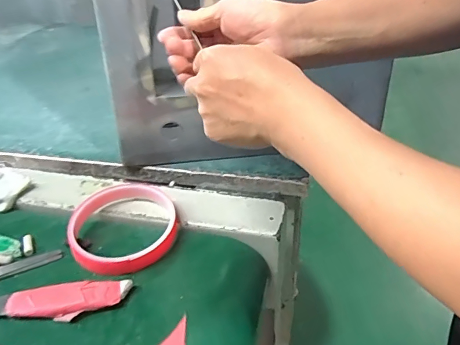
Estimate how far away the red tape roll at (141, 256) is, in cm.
35.9
